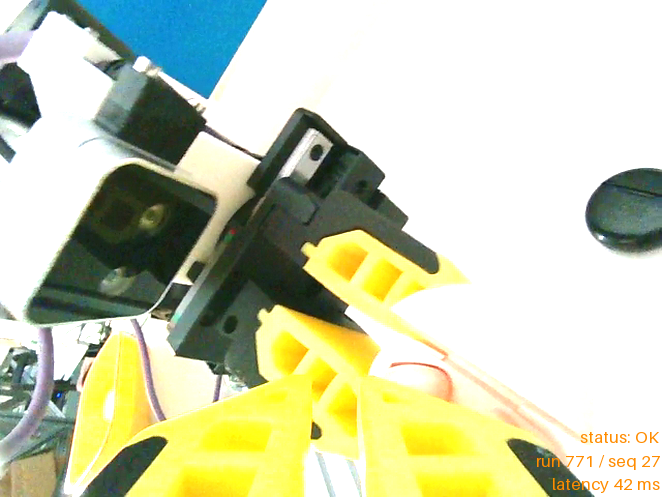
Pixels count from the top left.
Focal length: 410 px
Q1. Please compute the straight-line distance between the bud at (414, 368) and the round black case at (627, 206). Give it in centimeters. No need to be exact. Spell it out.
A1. twenty centimetres

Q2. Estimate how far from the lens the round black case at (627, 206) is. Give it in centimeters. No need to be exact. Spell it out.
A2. twenty-two centimetres

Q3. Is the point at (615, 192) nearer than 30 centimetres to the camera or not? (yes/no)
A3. yes

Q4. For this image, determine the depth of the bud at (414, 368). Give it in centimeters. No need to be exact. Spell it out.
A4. ten centimetres

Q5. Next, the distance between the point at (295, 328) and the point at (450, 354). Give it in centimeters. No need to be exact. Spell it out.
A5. four centimetres

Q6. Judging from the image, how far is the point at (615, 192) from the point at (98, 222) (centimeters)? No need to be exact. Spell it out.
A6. twenty-six centimetres

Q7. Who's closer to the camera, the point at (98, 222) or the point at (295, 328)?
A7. the point at (98, 222)

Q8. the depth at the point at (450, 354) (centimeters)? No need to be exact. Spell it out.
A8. ten centimetres

